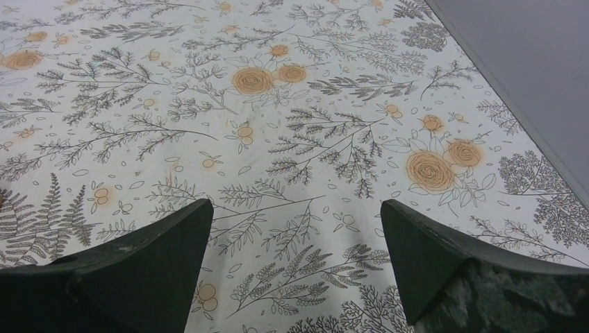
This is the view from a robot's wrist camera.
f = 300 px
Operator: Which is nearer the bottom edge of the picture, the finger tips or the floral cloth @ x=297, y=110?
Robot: The finger tips.
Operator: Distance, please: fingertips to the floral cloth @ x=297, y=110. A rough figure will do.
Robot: 14 centimeters.
